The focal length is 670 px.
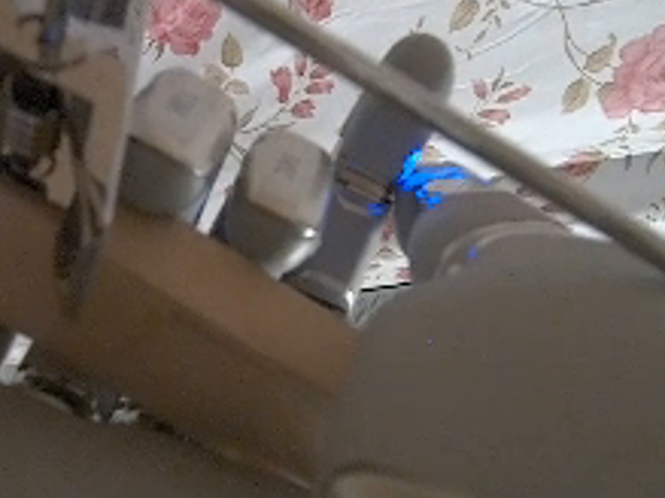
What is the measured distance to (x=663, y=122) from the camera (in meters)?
0.637

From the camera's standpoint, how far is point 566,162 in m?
0.666

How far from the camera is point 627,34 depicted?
0.575 metres

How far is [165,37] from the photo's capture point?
507 millimetres

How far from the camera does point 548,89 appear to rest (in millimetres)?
596

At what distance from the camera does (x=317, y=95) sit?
56.6 cm

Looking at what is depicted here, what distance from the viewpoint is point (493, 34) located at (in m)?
0.556

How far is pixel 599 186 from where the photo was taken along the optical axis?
70.6 cm
